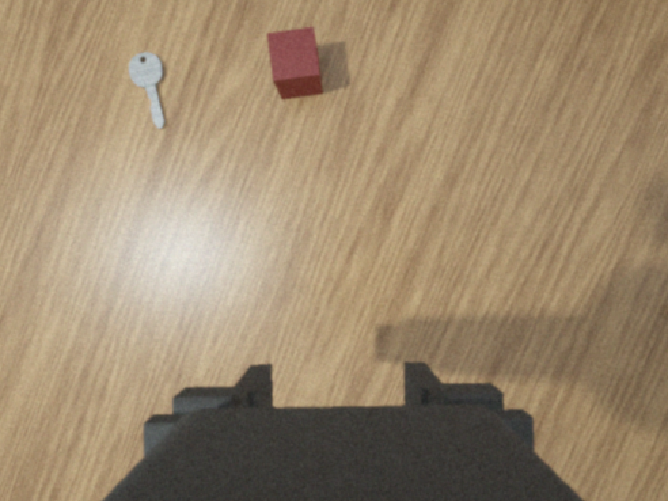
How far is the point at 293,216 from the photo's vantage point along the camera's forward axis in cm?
20.7

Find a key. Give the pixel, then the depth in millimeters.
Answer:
(150,82), 206 millimeters

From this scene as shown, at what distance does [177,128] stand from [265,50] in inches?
2.70

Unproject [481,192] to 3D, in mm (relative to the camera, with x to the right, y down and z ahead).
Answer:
(85, -34, 202)

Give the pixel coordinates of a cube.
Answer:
(295, 63)

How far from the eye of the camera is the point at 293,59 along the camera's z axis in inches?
7.11

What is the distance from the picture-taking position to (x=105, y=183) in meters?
0.212

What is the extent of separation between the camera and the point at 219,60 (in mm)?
207

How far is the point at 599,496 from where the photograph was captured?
8.00 inches

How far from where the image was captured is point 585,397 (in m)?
0.202

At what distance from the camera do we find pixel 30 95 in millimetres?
213

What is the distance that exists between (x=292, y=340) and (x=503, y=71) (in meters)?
0.197

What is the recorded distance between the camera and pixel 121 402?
0.215 m

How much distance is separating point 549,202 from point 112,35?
0.272 metres

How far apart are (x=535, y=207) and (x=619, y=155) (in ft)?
0.179

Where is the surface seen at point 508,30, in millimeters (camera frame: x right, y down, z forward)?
(98, -124, 199)
